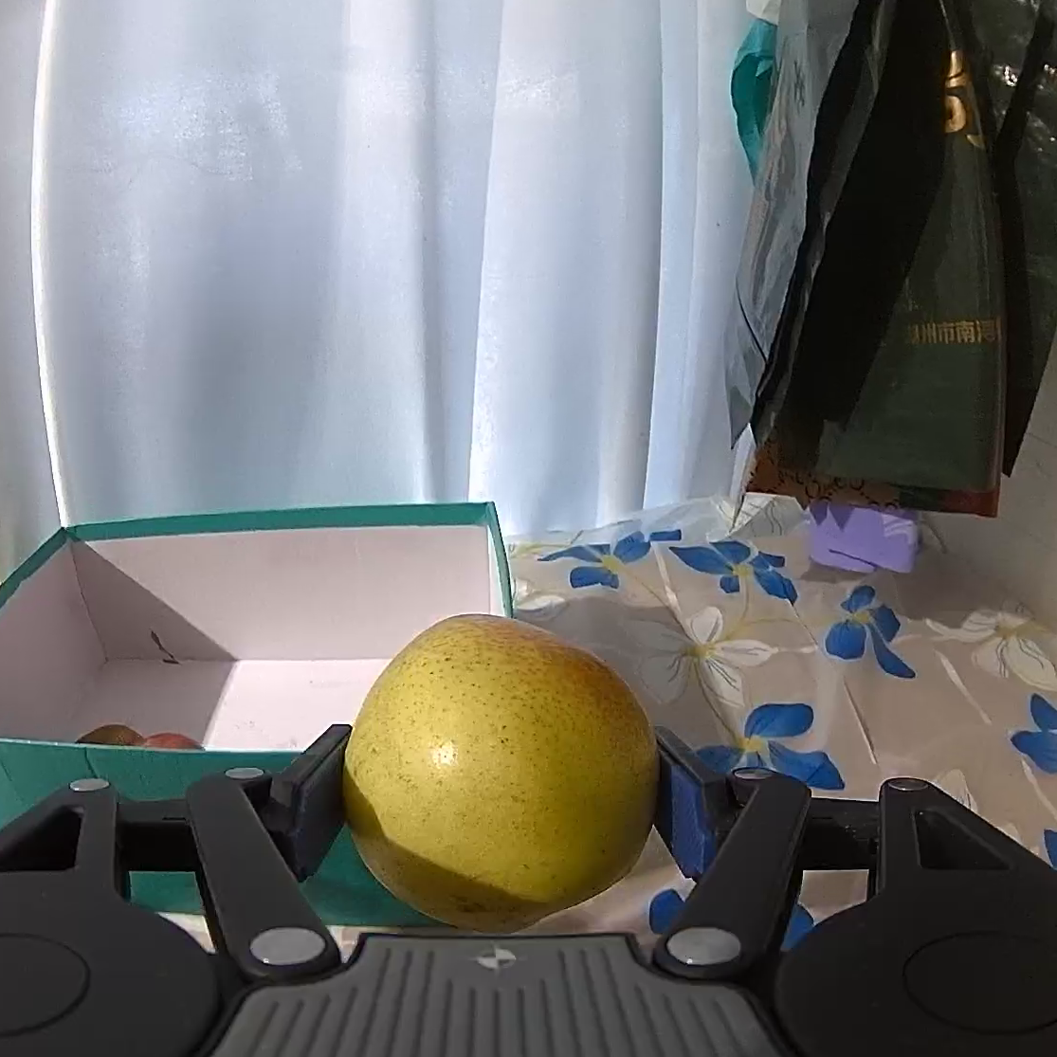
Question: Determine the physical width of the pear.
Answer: roughly 5.2 cm

